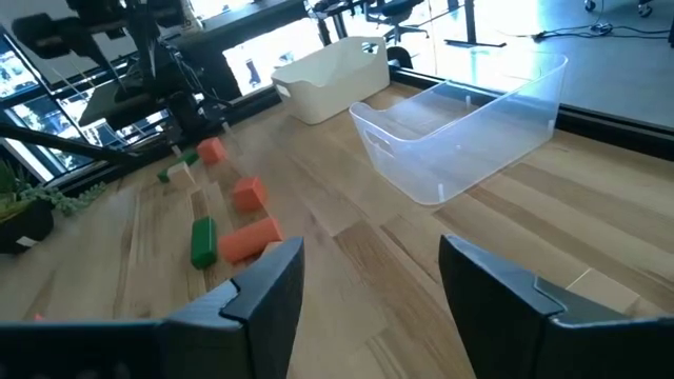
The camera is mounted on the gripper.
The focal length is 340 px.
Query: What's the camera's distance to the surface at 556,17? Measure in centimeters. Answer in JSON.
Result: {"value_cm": 290.1}
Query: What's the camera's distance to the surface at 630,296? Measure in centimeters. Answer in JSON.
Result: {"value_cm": 22.2}
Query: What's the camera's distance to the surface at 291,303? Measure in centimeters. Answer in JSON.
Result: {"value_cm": 8.7}
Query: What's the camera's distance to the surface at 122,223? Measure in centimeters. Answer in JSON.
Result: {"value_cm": 51.1}
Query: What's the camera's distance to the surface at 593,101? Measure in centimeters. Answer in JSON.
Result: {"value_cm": 195.8}
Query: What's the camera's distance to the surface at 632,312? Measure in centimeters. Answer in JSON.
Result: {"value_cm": 21.5}
